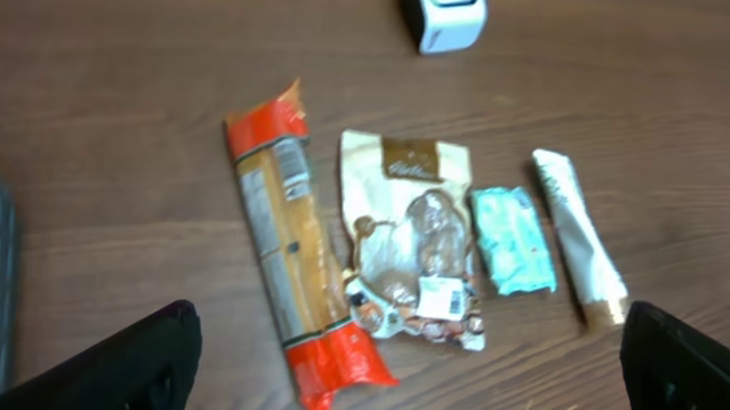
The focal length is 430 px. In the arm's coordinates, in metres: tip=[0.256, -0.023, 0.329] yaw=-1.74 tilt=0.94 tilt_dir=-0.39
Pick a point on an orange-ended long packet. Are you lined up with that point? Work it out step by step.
Orange-ended long packet: pixel (329, 350)
Going straight down, the gripper lands at: (294, 363)
Gap right in the image ≈ 0.026 m
Gap up in the image ≈ 0.009 m
Image right, in the arm's axes = (cos(yaw), sin(yaw)) = (cos(-1.74), sin(-1.74)) = (-0.168, -0.986)
Image up, in the arm's axes = (-sin(yaw), cos(yaw)) = (0.986, -0.168)
Move = gap right * image right + gap up * image up = 0.026 * (-0.168, -0.986) + 0.009 * (0.986, -0.168) = (0.005, -0.027) m
Goal = tip + move = (0.256, -0.023) + (0.005, -0.027) = (0.261, -0.050) m
Length of the move = sqrt(0.005^2 + (-0.027)^2) = 0.027 m
Lined up (within 0.02 m)? 0.027 >= 0.02, so no
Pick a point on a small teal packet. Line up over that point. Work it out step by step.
Small teal packet: pixel (513, 244)
Going straight down, the gripper lands at: (294, 363)
Gap right in the image ≈ 0.219 m
Gap up in the image ≈ 0.124 m
Image right, in the arm's axes = (cos(yaw), sin(yaw)) = (cos(-1.74), sin(-1.74)) = (-0.168, -0.986)
Image up, in the arm's axes = (-sin(yaw), cos(yaw)) = (0.986, -0.168)
Move = gap right * image right + gap up * image up = 0.219 * (-0.168, -0.986) + 0.124 * (0.986, -0.168) = (0.085, -0.237) m
Goal = tip + move = (0.256, -0.023) + (0.085, -0.237) = (0.341, -0.260) m
Length of the move = sqrt(0.085^2 + (-0.237)^2) = 0.252 m
Lined up already (within 0.02 m)? 0.252 >= 0.02, so no
